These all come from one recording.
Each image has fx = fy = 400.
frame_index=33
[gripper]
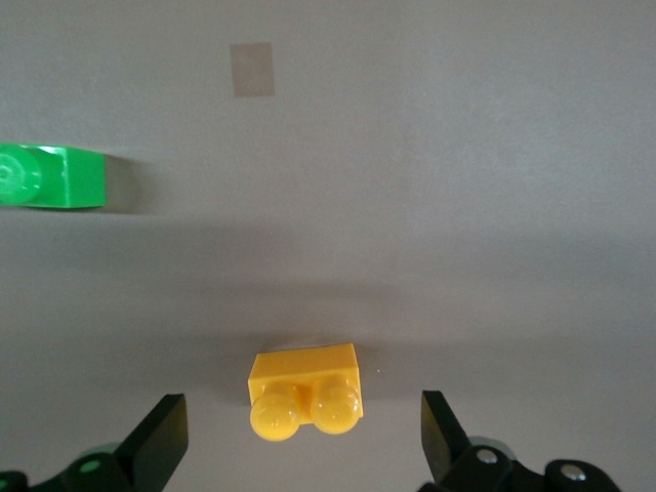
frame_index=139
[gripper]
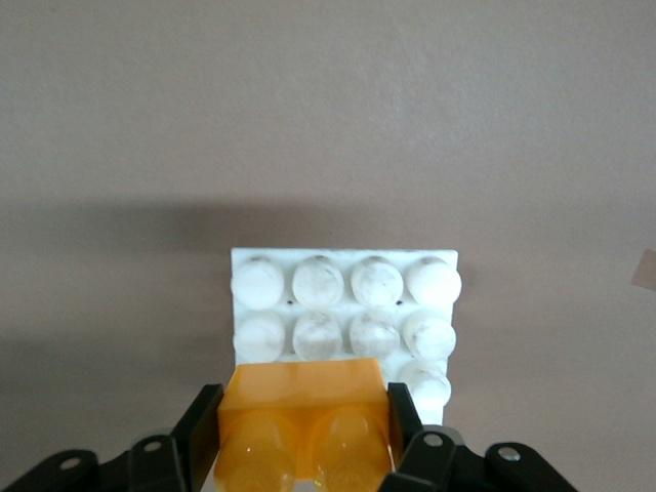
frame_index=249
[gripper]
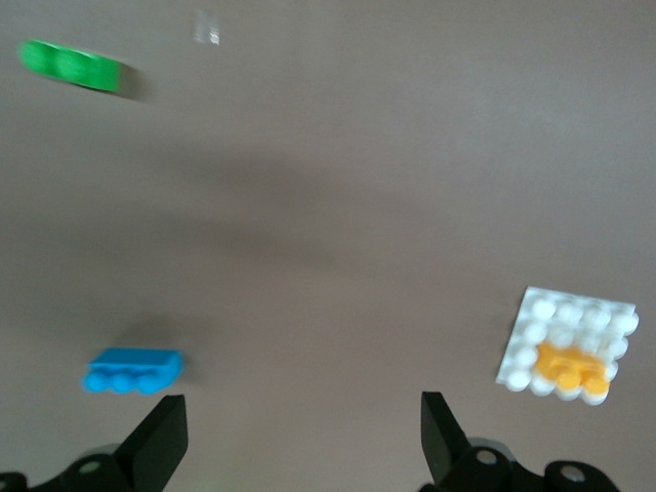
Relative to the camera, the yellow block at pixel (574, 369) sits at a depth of 17.9 in.
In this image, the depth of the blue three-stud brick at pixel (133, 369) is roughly 19.0 in.
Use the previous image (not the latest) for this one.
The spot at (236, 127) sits 8.4 in from the camera.
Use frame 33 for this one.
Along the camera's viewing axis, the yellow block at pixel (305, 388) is 8.8 in out.
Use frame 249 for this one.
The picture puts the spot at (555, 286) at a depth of 18.2 in.
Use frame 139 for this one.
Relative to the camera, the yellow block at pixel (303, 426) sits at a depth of 5.5 in.
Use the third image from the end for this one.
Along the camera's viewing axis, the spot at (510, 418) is 10.5 in out.
